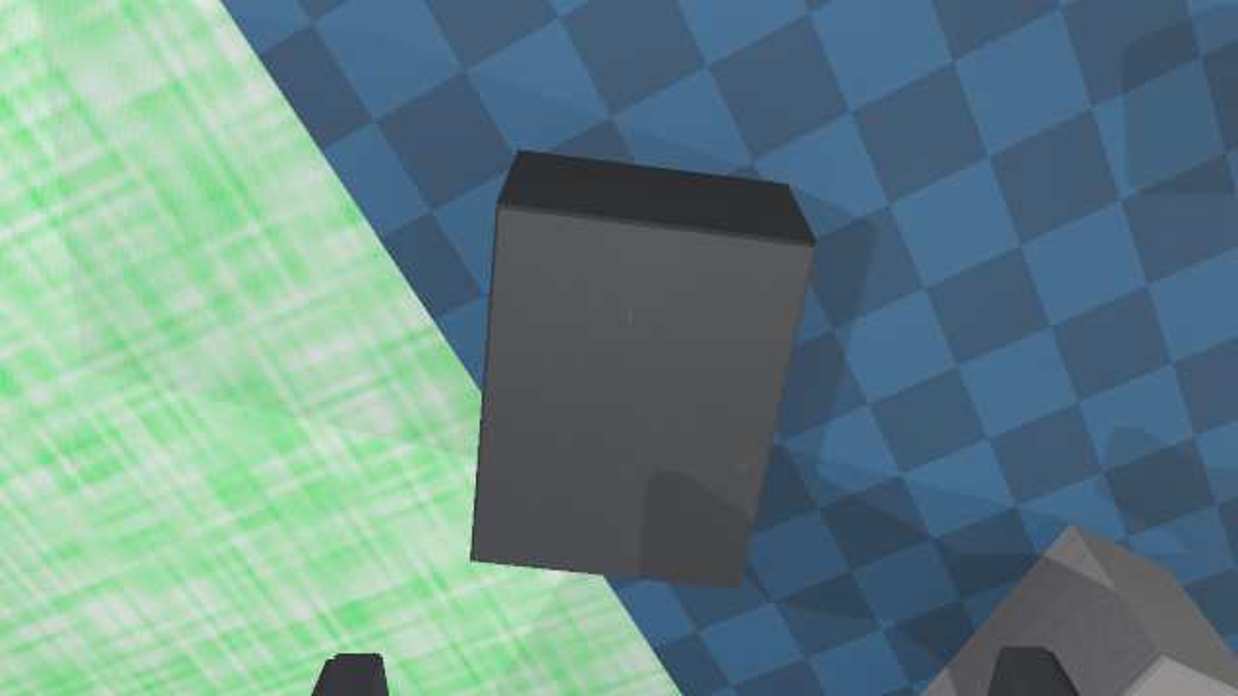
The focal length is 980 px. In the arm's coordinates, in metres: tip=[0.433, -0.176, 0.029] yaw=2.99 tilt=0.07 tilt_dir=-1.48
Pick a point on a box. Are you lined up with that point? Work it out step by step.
Box: pixel (633, 366)
Where the gripper would land: (667, 395)
Error right in the picture ≈ -0.007 m
Error up in the picture ≈ 0.008 m
Picture right, in the arm's axes = (cos(yaw), sin(yaw)) = (cos(2.99), sin(2.99)) = (-0.989, 0.151)
Picture up, in the arm's axes = (-sin(yaw), cos(yaw)) = (-0.151, -0.989)
Move = error right × picture right + error up × picture up = -0.007 × (-0.989, 0.151) + 0.008 × (-0.151, -0.989) = (0.006, -0.009) m
Goal = tip + move = (0.433, -0.176) + (0.006, -0.009) = (0.439, -0.185) m
Length of the move = √(0.006² + (-0.009)²) = 0.011 m
Lined up (within 0.02 m)? 0.011 < 0.02, so yes
